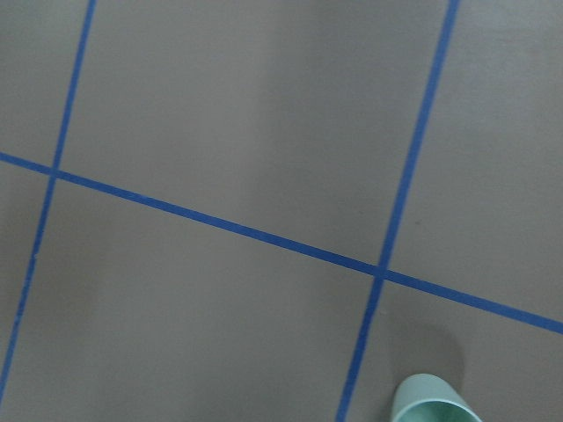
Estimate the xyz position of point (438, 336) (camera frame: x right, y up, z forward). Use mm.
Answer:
(151, -122, 389)

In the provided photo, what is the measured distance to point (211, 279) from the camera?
44.4 cm

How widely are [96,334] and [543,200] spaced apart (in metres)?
0.494

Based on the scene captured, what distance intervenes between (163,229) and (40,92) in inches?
9.38

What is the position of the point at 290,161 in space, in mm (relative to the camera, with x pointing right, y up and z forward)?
(10, 51, 427)

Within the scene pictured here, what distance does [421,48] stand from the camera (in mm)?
400

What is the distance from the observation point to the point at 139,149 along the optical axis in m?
0.468

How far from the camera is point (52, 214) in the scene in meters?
0.493

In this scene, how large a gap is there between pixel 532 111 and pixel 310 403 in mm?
357

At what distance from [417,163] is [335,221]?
0.324ft

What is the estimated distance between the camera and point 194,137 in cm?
45.3

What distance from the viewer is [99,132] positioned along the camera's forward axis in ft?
1.577

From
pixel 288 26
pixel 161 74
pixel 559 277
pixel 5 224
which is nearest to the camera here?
pixel 559 277

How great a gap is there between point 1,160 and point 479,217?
0.562 m

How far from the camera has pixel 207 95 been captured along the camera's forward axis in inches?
17.75

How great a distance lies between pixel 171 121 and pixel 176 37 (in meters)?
0.097

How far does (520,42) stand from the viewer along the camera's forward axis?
1.245 ft

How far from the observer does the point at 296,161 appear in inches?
16.76

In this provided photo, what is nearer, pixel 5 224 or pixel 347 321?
pixel 347 321

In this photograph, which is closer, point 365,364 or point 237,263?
point 365,364

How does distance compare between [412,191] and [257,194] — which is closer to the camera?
[412,191]

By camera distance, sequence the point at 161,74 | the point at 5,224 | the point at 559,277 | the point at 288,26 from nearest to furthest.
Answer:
the point at 559,277, the point at 288,26, the point at 161,74, the point at 5,224

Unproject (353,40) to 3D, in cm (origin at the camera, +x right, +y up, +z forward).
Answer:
(7.3, 17.3, 41.6)
